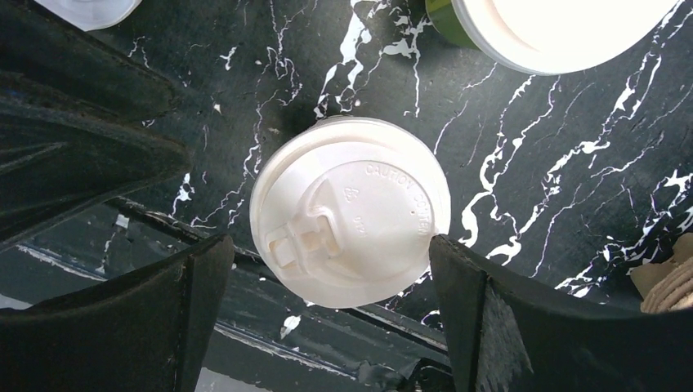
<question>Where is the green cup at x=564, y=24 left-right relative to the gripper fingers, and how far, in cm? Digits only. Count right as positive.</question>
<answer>8.7</answer>
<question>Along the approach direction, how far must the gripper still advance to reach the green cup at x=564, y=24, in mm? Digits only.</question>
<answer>47</answer>
